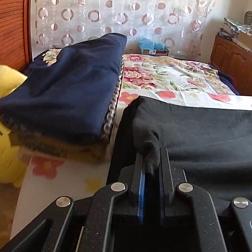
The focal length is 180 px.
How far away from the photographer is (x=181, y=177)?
0.288 ft

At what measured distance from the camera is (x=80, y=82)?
0.829ft

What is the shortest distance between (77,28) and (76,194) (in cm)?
205.2

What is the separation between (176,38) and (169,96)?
1.854 m

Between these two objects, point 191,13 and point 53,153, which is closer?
point 53,153

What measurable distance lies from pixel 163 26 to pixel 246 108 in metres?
1.818

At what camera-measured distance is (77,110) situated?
217 mm

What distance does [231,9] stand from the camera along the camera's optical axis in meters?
1.650

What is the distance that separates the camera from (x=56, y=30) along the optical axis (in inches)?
70.72

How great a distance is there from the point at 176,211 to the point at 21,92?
0.260m

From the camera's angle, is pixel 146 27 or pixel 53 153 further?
pixel 146 27

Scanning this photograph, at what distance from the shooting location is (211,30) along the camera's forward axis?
186.5 centimetres

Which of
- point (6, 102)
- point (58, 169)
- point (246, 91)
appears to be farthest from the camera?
point (246, 91)

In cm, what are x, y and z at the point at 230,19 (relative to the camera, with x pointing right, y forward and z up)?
(135.1, 174.1, 140.6)

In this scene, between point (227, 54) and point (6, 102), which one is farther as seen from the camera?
point (227, 54)

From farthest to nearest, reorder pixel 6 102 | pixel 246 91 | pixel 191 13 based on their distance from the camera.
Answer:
1. pixel 191 13
2. pixel 246 91
3. pixel 6 102

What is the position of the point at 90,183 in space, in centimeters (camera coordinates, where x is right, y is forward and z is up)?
(-5.1, 23.5, -8.0)

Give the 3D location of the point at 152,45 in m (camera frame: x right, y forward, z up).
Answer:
(0.280, 1.856, 0.910)

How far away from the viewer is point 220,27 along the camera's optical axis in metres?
1.827

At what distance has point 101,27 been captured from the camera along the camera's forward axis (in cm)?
181.4

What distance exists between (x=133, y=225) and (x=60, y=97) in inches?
7.61

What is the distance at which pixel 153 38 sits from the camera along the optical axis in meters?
1.929

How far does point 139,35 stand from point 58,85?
76.71 inches
